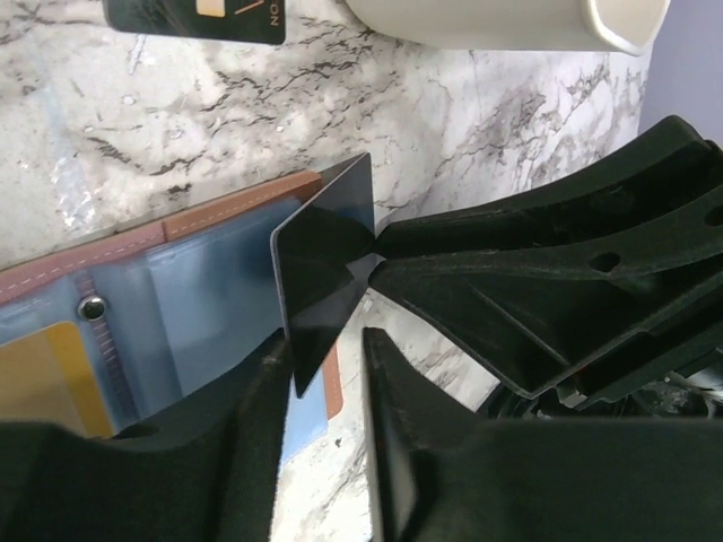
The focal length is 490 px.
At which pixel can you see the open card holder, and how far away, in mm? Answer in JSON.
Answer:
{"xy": [148, 283], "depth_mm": 121}

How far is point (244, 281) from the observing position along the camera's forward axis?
0.144m

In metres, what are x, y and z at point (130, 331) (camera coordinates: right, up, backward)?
(-0.058, -0.015, -0.120)

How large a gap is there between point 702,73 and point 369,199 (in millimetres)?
529

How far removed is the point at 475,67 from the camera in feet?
0.786

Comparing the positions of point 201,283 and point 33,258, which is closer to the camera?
point 33,258

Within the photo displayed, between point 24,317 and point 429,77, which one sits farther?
point 429,77

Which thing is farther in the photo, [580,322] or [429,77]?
[429,77]

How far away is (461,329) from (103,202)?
0.134m

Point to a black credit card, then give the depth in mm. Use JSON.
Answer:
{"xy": [320, 243], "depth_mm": 145}

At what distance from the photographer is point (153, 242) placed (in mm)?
125

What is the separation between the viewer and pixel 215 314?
13.8 centimetres

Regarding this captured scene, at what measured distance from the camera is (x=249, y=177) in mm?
150

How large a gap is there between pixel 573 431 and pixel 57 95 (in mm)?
118

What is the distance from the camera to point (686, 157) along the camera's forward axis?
0.169 metres

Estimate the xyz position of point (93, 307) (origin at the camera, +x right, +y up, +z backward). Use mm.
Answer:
(-63, -9, -113)

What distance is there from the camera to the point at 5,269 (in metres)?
0.104

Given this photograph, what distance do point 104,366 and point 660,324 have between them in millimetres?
173

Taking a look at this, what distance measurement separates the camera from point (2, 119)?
0.319 ft
